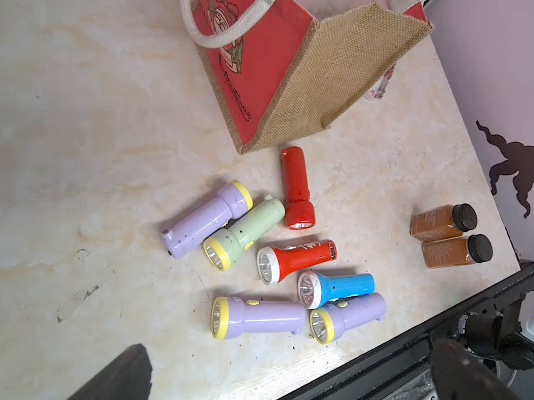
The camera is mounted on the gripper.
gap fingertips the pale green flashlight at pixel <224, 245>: 11 inches
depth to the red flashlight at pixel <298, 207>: 17 inches
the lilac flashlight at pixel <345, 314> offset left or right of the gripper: Right by 3 inches
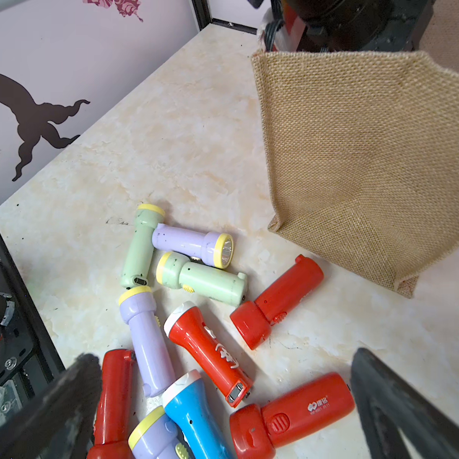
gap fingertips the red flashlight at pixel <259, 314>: 8 inches
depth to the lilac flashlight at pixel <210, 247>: 14 inches
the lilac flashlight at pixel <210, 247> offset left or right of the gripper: Left by 1 inch
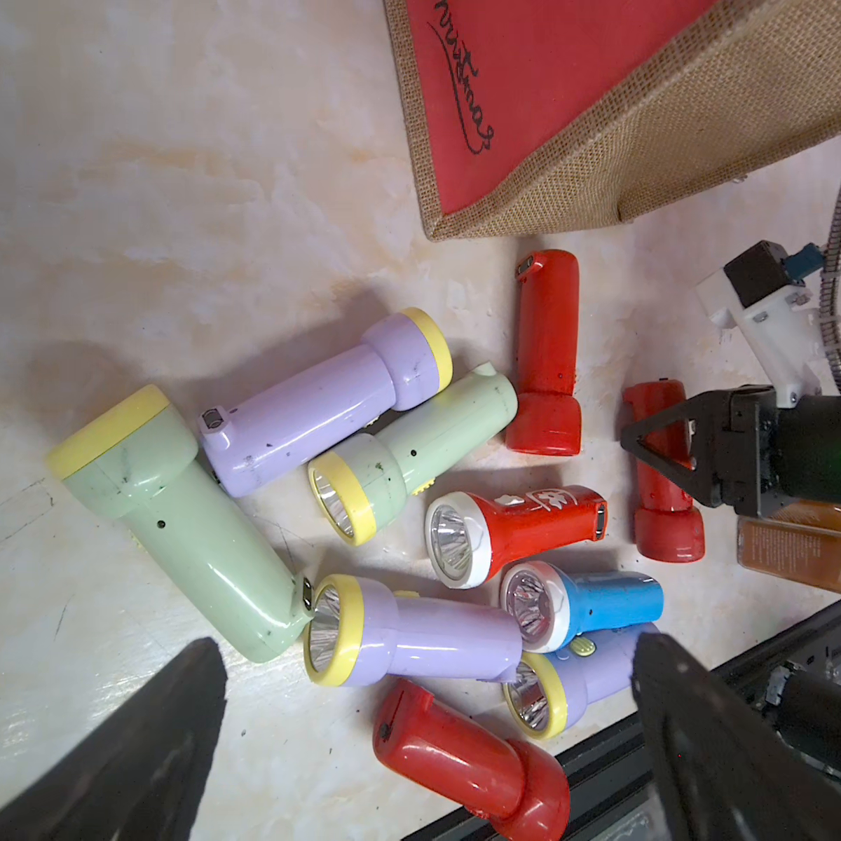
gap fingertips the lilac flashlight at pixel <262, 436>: 5 inches
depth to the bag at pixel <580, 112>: 8 inches
